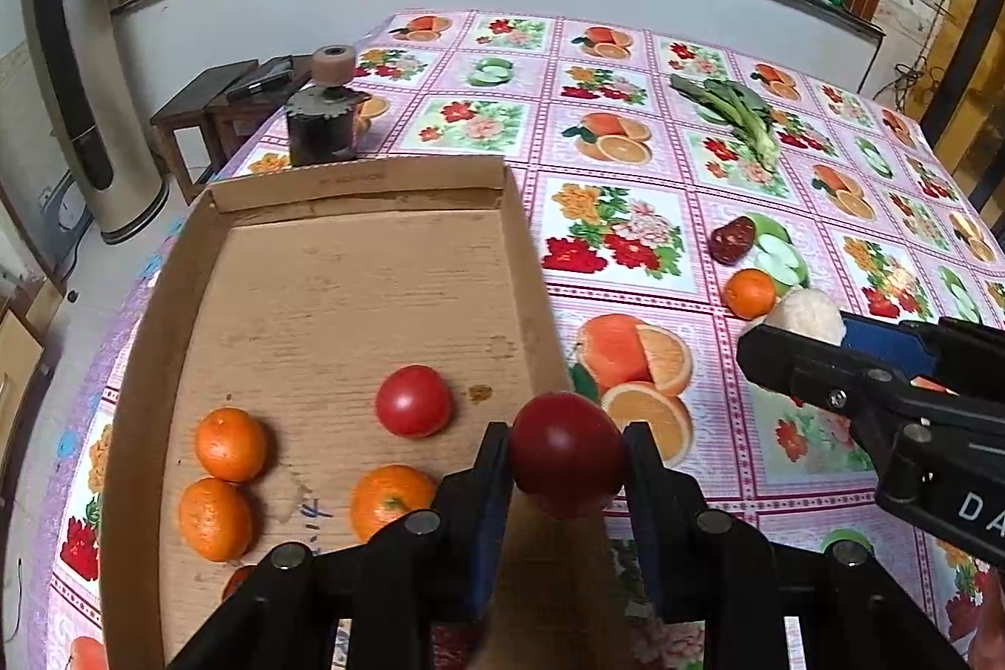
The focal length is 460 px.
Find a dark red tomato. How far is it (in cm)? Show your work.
Pixel: (567, 448)
Endpoints: (509, 455), (624, 455)
Size in the image = 624 - 509 = 115 px
Physical size ≈ 2.8 cm
Depth = focal length × physical size / size in the image = 460 × 2.8 / 115 = 11.2 cm
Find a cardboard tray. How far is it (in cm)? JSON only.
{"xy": [352, 270], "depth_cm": 24.1}
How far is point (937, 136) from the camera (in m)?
1.052
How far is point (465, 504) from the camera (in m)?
0.086
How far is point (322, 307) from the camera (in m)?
0.222
